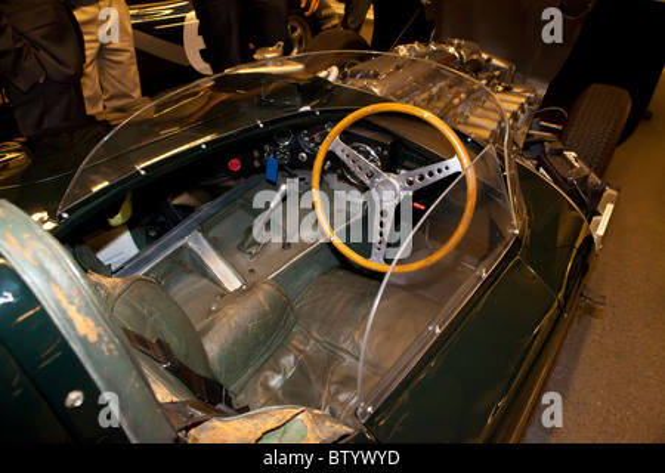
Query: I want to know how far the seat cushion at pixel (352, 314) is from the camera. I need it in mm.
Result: 1248 millimetres from the camera.
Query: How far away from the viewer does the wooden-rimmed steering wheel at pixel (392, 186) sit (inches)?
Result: It's about 44.8 inches away.
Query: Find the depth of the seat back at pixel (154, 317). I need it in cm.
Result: Roughly 88.1 centimetres from the viewpoint.
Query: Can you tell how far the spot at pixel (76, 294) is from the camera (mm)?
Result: It's roughly 579 millimetres from the lens.
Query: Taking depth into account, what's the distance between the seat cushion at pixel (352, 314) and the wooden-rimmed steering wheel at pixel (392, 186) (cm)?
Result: About 34.2 centimetres.
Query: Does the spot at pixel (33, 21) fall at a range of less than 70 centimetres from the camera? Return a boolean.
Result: false
